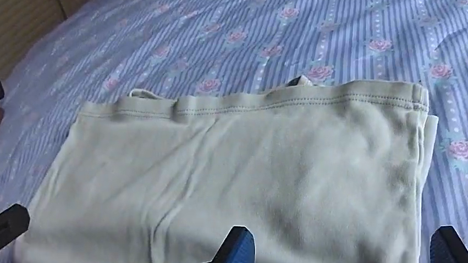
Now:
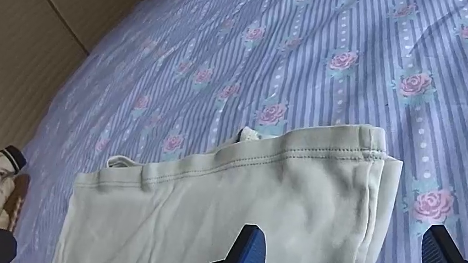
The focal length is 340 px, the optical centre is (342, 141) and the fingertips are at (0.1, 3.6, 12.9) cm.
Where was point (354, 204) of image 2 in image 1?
[406, 140]
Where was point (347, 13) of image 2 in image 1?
[380, 12]
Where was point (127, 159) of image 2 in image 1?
[151, 94]
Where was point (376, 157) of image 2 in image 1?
[422, 109]
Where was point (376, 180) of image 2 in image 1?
[422, 126]
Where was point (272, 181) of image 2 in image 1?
[334, 117]
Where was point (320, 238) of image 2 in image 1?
[381, 160]
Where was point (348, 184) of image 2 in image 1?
[402, 124]
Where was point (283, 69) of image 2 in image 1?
[326, 42]
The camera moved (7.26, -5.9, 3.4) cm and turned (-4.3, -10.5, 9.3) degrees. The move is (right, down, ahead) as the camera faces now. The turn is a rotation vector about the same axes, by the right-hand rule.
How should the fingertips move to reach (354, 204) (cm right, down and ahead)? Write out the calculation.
In image 1: (406, 140)
Lens distortion: small
Corrected for the turn = (406, 140) rotated by (4.3, 10.5, -9.3) degrees = (471, 98)
Disparity in x = 471 - 354 = 117 px
Pixels from centre = 471 - 342 = 129 px
Depth = (focal length · move right - pixels from centre · move ahead) / disparity = (340 · 7.26 - 129 · 3.4) / 117 = (2468.4 - 438.6) / 117 = 2029.8 / 117 = 17.3 cm
Right of the camera = (x - centre x) · depth / focal length = (354 - 342) · 17.3 / 340 = 0.6 cm
Down from the camera = (y - centre y) · depth / focal length = (204 - 141) · 17.3 / 340 = 3.2 cm
Offset = (right, down, depth) - fingertips = (0.6, 3.2, 17.3) - (0.1, 3.6, 12.9) = (0.5, -0.4, 4.4) cm
Between the fingers? no
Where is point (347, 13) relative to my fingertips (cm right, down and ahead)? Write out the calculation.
In image 1: (380, 12)
Lens distortion: small
Corrected for the turn = (380, 12) rotated by (4.3, 10.5, -9.3) degrees = (422, -33)
Disparity in x = 422 - 347 = 75 px
Pixels from centre = 422 - 342 = 80 px
Depth = (focal length · move right - pixels from centre · move ahead) / disparity = (340 · 7.26 - 80 · 3.4) / 75 = (2468.4 - 272) / 75 = 2196.4 / 75 = 29.3 cm
Right of the camera ≈ 0.4 cm
Down from the camera ≈ -11.6 cm
Offset = (right, down, depth) - fingertips = (0.4, -11.6, 29.3) - (0.1, 3.6, 12.9) = (0.3, -15.2, 16.4) cm
Between the fingers? no
